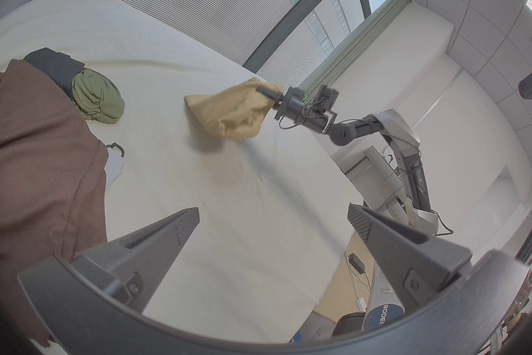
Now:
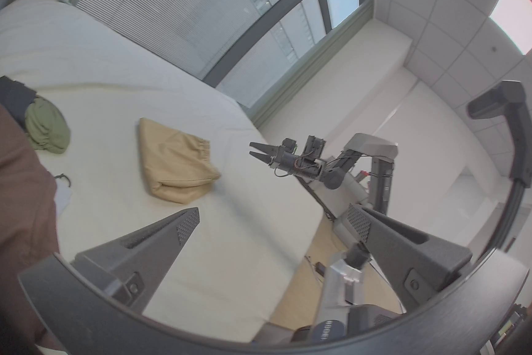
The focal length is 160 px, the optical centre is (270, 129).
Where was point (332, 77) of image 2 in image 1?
[372, 64]
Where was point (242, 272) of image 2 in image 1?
[295, 254]
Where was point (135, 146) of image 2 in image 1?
[188, 120]
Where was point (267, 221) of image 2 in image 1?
[314, 204]
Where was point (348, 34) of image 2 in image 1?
[387, 18]
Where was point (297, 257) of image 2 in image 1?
[343, 243]
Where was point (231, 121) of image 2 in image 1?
hidden
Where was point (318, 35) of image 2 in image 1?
[355, 20]
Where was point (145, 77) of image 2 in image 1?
[190, 61]
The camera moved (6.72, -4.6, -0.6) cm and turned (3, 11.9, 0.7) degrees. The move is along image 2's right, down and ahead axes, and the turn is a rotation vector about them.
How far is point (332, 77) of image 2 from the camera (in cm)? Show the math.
Match in image 1: (372, 64)
Lens distortion: too large to triangulate
Estimated depth: about 217.7 cm
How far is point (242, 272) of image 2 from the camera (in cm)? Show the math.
Match in image 1: (295, 254)
Lens distortion: too large to triangulate
Estimated depth: about 31.6 cm
